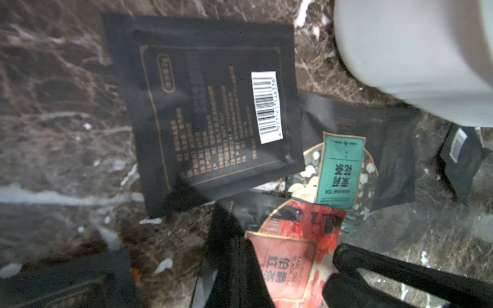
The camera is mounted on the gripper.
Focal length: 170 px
Which one is more in the foreground, the red tea bag at (291, 256) or the storage box? -> the storage box
Which would the camera see as farther away: the black tea bag at (208, 107) or the green tea bag at (339, 170)? -> the green tea bag
How wide should I open the fingers to get around the black tea bag at (208, 107)? A rough figure will do. -> about 9 cm
